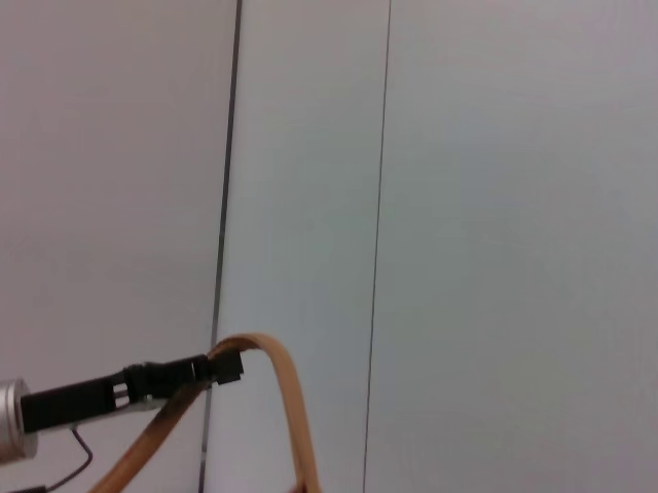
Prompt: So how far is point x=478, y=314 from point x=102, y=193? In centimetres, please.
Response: 55.0 cm

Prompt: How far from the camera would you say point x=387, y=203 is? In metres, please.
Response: 0.650 m

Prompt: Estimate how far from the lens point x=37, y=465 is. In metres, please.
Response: 0.826 m

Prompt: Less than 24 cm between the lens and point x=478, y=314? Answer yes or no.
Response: no

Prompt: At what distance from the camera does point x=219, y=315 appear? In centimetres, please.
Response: 94.0 cm

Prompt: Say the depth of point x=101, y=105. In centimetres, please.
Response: 84.2 cm

